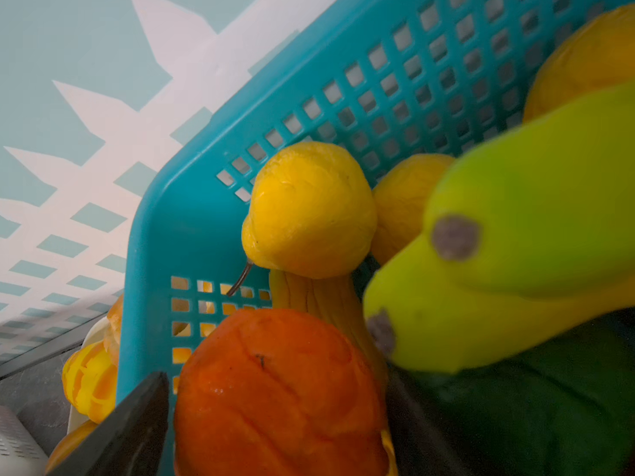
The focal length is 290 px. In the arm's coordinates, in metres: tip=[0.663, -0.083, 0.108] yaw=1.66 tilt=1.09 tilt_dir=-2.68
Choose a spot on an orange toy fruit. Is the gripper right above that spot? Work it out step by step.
Orange toy fruit: at (274, 417)
Where the gripper would land: (274, 391)
Gap right in the picture ≈ 0.012 m
Gap up in the picture ≈ -0.006 m
Picture right, in the arm's axes = (cos(yaw), sin(yaw)) = (cos(1.66), sin(1.66)) = (-0.089, 0.996)
Picture up, in the arm's axes = (-sin(yaw), cos(yaw)) = (-0.996, -0.089)
Move = gap right * picture right + gap up * picture up = 0.012 * (-0.089, 0.996) + (-0.006) * (-0.996, -0.089) = (0.005, 0.012) m
New position = tip + move = (0.663, -0.083) + (0.005, 0.012) = (0.668, -0.071) m
Length of the move = sqrt(0.005^2 + 0.012^2) = 0.013 m
Lined up (within 0.02 m)? 0.013 < 0.02, so yes
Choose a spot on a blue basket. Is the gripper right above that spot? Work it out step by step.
Blue basket: at (193, 204)
Where the gripper would land: (274, 391)
Gap right in the picture ≈ -0.049 m
Gap up in the picture ≈ 0.084 m
Picture right, in the arm's axes = (cos(yaw), sin(yaw)) = (cos(1.66), sin(1.66)) = (-0.089, 0.996)
Picture up, in the arm's axes = (-sin(yaw), cos(yaw)) = (-0.996, -0.089)
Move = gap right * picture right + gap up * picture up = -0.049 * (-0.089, 0.996) + 0.084 * (-0.996, -0.089) = (-0.079, -0.056) m
New position = tip + move = (0.663, -0.083) + (-0.079, -0.056) = (0.584, -0.139) m
Length of the move = sqrt((-0.079)^2 + (-0.056)^2) = 0.097 m
Lined up (within 0.02 m)? 0.097 >= 0.02, so no
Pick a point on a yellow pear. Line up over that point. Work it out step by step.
Yellow pear: at (309, 208)
Where the gripper would land: (274, 391)
Gap right in the picture ≈ 0.020 m
Gap up in the picture ≈ 0.055 m
Picture right, in the arm's axes = (cos(yaw), sin(yaw)) = (cos(1.66), sin(1.66)) = (-0.089, 0.996)
Picture up, in the arm's axes = (-sin(yaw), cos(yaw)) = (-0.996, -0.089)
Move = gap right * picture right + gap up * picture up = 0.020 * (-0.089, 0.996) + 0.055 * (-0.996, -0.089) = (-0.057, 0.015) m
New position = tip + move = (0.663, -0.083) + (-0.057, 0.015) = (0.606, -0.068) m
Length of the move = sqrt((-0.057)^2 + 0.015^2) = 0.059 m
Lined up to begin with (within 0.02 m)? 0.059 >= 0.02, so no
